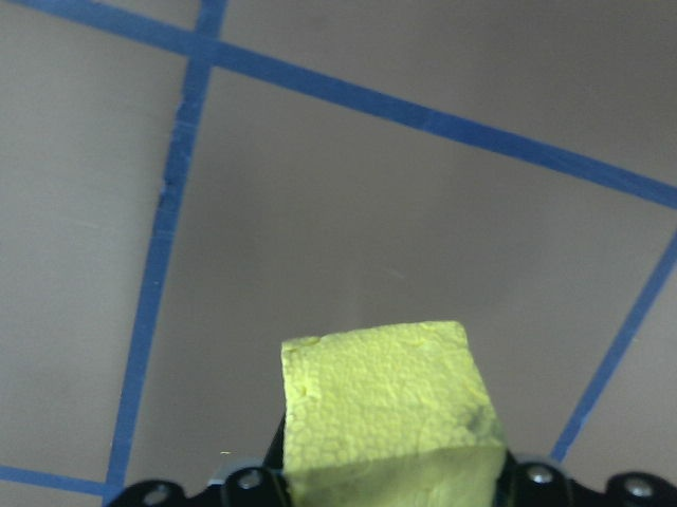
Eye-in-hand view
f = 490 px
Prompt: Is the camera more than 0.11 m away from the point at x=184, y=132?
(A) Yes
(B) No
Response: (A) Yes

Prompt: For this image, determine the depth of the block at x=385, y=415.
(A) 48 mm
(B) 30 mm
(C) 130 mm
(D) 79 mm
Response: (C) 130 mm

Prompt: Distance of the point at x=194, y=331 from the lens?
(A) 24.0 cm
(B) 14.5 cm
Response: (A) 24.0 cm

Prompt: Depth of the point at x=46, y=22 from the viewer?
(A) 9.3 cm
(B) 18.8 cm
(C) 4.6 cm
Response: (B) 18.8 cm

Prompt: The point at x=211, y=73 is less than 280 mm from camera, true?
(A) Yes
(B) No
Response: (A) Yes

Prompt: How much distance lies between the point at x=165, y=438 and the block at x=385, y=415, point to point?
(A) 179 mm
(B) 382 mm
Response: (A) 179 mm

